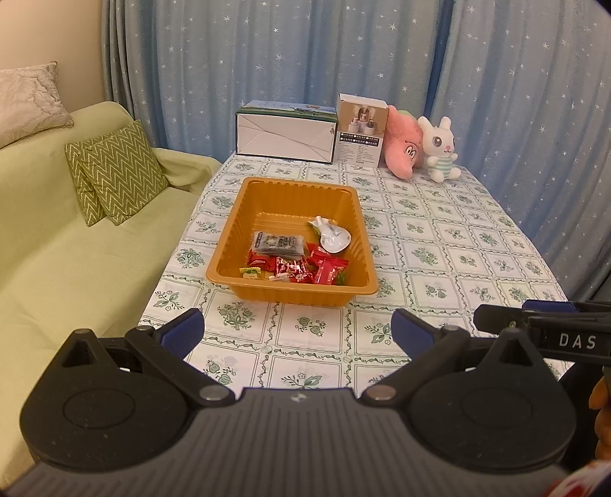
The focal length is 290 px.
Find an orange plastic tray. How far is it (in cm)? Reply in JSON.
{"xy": [228, 229], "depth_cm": 41.2}
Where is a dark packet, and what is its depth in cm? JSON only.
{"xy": [278, 243], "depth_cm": 45.8}
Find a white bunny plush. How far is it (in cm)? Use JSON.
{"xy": [440, 149], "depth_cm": 70.1}
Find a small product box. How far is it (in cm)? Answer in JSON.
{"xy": [361, 129], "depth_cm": 72.3}
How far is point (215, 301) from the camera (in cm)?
38.7
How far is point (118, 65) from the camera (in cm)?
107.2
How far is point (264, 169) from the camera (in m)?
0.707
